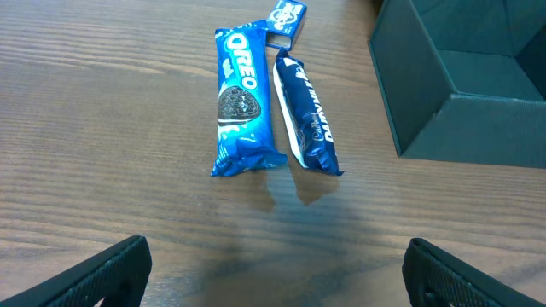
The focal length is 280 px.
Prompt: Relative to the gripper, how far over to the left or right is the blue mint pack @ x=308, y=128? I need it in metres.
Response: 0.028 m right

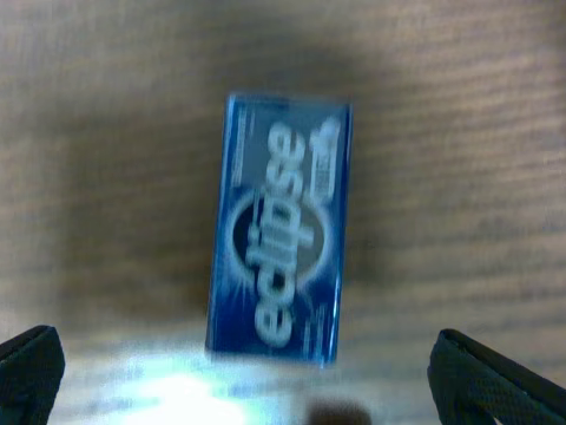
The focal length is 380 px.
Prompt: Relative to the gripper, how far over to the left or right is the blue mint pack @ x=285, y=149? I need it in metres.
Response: 0.013 m right

